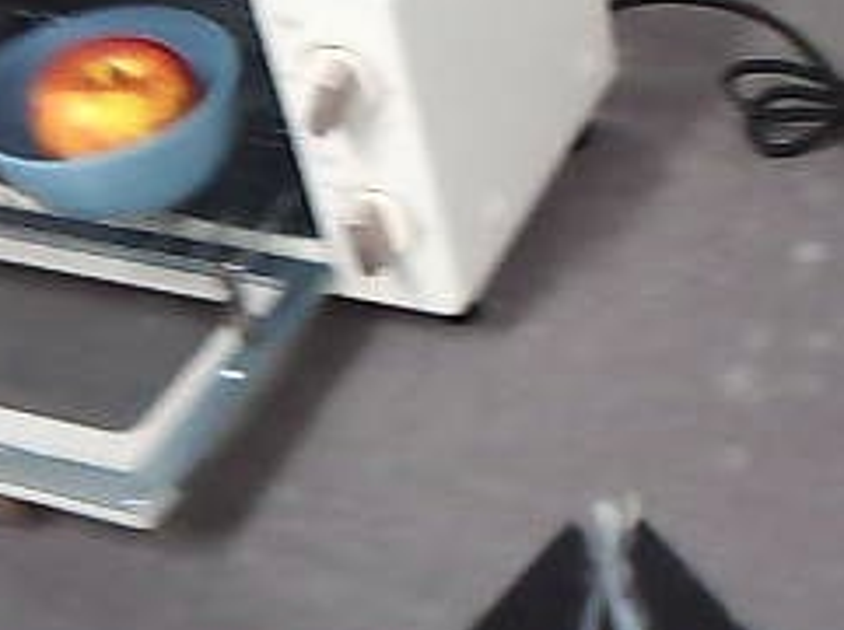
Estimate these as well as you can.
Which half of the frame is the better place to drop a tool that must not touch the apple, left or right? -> Right.
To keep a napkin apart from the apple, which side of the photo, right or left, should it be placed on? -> Right.
